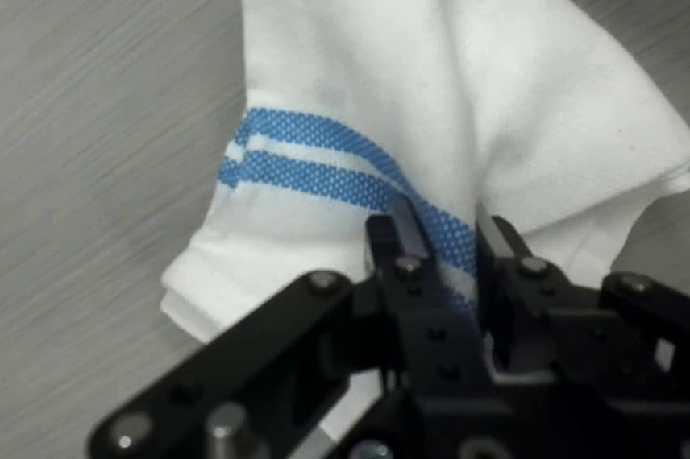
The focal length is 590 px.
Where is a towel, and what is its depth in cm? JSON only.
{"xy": [443, 91], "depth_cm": 14.8}
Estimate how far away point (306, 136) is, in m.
0.18
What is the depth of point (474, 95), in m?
0.16
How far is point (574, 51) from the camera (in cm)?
15.8
